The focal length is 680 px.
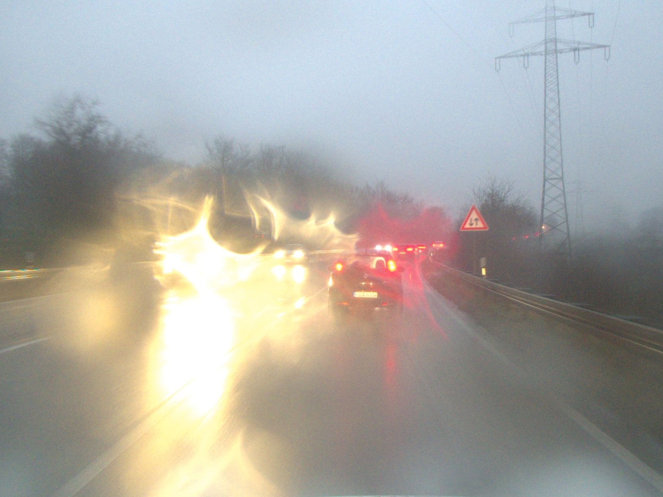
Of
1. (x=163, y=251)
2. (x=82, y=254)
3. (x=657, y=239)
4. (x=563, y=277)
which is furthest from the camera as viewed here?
(x=163, y=251)

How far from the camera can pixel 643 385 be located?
707cm

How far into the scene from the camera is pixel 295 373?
796cm

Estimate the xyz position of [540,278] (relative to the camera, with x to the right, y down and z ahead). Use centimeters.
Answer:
(780, 108, 2501)

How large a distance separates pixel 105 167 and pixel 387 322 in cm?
2723

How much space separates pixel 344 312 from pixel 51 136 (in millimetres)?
28558

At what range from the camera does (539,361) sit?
30.6 ft

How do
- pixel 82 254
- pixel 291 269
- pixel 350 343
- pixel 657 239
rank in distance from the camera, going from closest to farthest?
pixel 350 343, pixel 657 239, pixel 82 254, pixel 291 269

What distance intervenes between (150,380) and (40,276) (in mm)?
14979

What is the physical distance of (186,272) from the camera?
85.5 feet

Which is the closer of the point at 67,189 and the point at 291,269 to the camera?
the point at 67,189

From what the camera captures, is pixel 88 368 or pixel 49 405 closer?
pixel 49 405

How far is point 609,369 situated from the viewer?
26.1 ft

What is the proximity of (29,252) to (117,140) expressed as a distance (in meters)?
16.5

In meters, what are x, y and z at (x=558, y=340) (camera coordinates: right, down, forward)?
(3.49, 1.35, 10.28)

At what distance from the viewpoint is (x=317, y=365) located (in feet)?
26.2

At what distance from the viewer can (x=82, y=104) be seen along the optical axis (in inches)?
1425

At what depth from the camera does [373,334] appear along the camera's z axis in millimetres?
13649

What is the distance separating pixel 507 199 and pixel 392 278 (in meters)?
7.56

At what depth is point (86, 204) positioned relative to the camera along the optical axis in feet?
122

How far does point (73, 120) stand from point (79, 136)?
104cm

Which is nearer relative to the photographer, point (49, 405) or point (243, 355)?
point (49, 405)

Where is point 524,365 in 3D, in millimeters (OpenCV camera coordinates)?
(2579, 1487, 8940)
